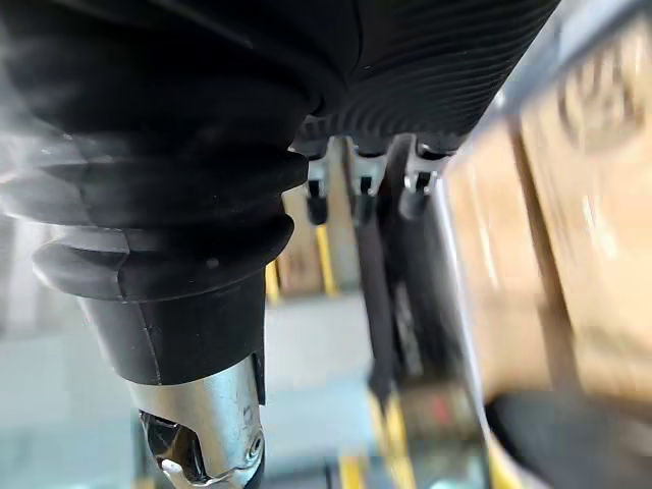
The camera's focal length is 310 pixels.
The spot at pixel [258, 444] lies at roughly 0.10 m from the camera.
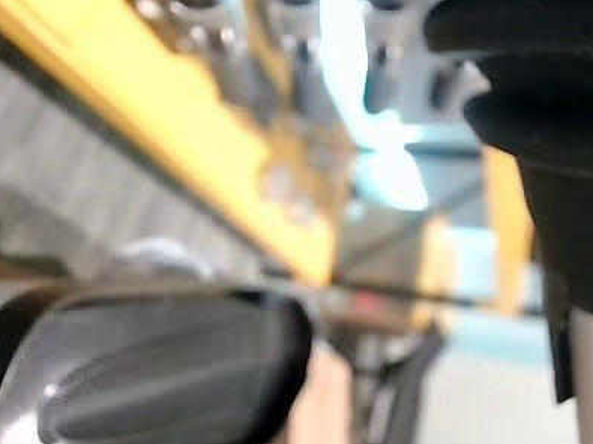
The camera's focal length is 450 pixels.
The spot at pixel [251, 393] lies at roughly 0.38 m from the camera.
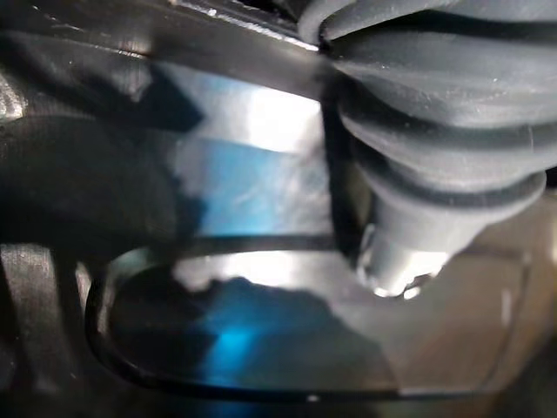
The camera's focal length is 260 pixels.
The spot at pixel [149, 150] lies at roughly 0.09 m from the camera.
